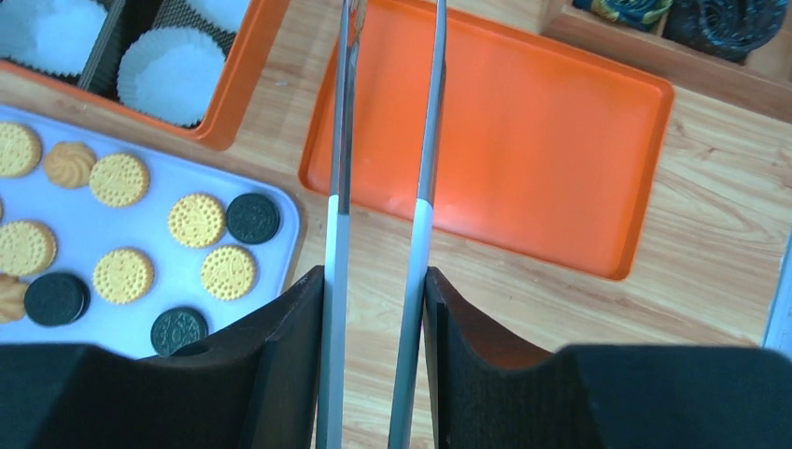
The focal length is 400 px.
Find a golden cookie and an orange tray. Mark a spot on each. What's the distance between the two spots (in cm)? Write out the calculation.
Golden cookie: at (229, 264), depth ≈ 35.0 cm
Orange tray: at (557, 112), depth ≈ 38.8 cm
Gap in the image plane ≈ 33.4 cm
Depth gap = 38.8 - 35.0 = 3.8 cm
Total distance = √(gap in the image plane² + depth gap²) = √(33.4² + 3.8²) = 33.6 cm
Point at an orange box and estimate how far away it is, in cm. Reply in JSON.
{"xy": [216, 130], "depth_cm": 32.7}
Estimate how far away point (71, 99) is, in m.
0.361
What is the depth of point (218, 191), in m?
0.361
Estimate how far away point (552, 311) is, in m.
0.380
